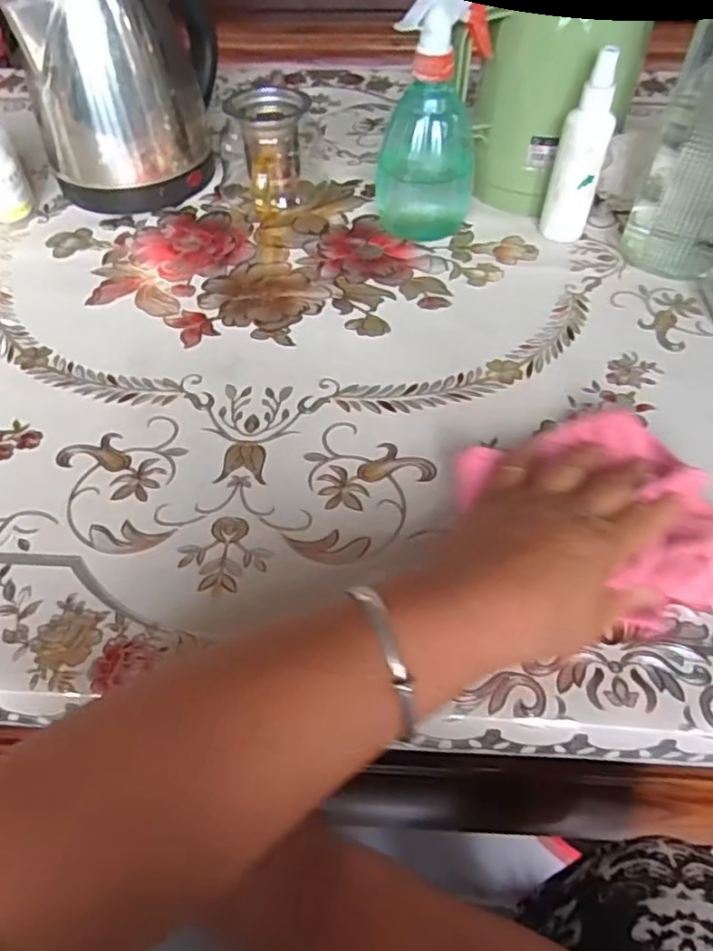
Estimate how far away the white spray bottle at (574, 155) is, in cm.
49.4
